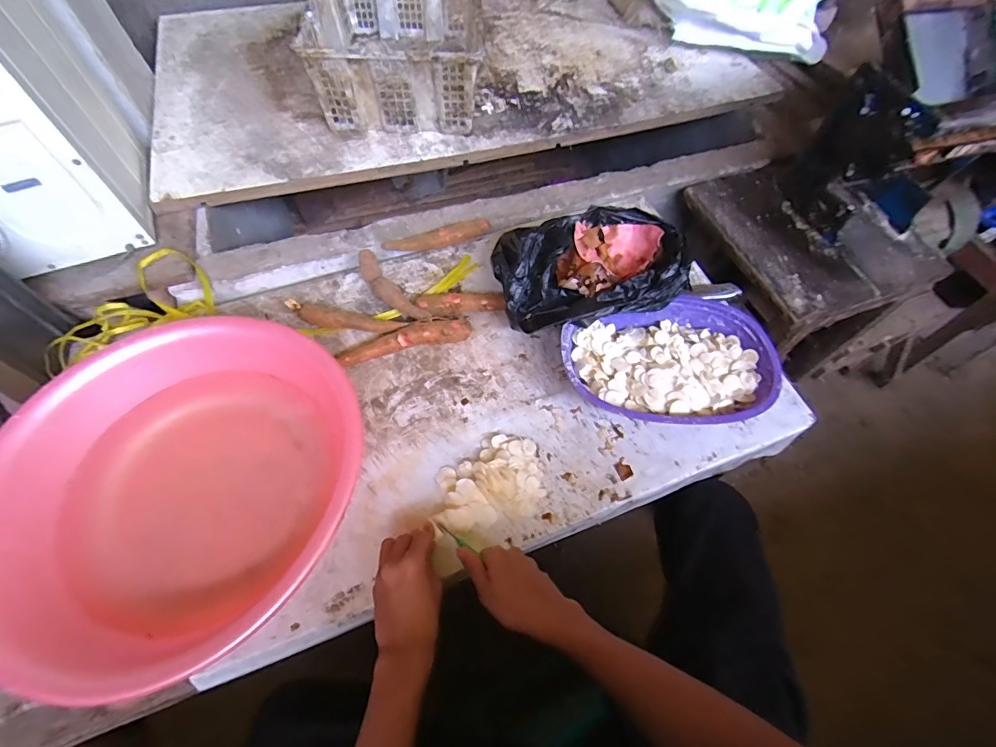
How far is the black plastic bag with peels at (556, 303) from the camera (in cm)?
71.4
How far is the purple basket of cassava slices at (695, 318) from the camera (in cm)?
66.6
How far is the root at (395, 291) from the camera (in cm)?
75.7
